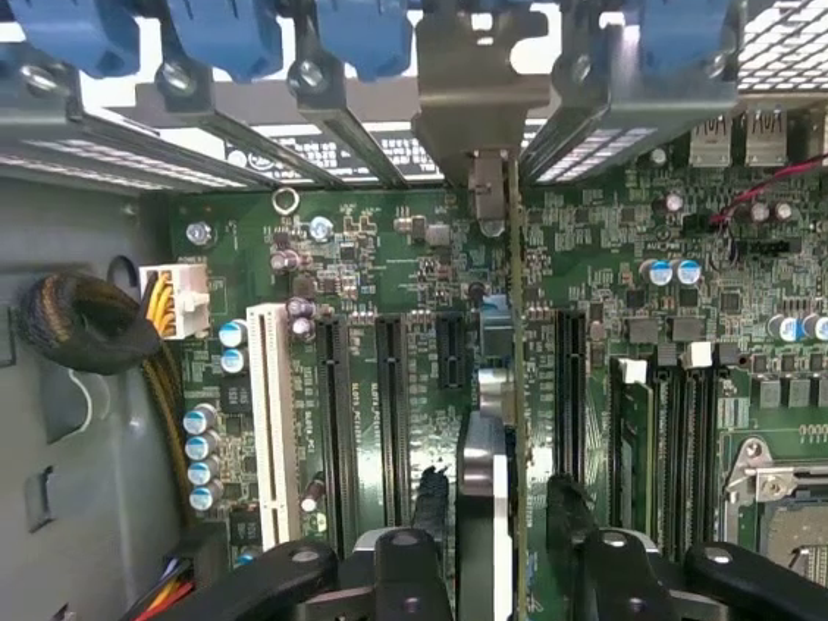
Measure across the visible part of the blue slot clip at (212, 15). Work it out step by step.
Physical size ≈ 1.3 cm
Opposite edges: (174, 26), (272, 0)
Size in pixels = √((272 − 174)² + (26 − 0)²) = 101 px
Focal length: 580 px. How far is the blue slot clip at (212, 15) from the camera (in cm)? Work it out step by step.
Depth = focal length × physical size ÷ size in pixels = 580 × 1.3 ÷ 101 = 7.5 cm
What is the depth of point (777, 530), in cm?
21.0
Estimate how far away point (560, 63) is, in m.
0.086
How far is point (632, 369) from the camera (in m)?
0.184
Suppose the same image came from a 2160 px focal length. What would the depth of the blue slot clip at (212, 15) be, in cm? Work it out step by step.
Depth = focal length × physical size ÷ size in pixels = 2160 × 1.3 ÷ 101 = 27.8 cm
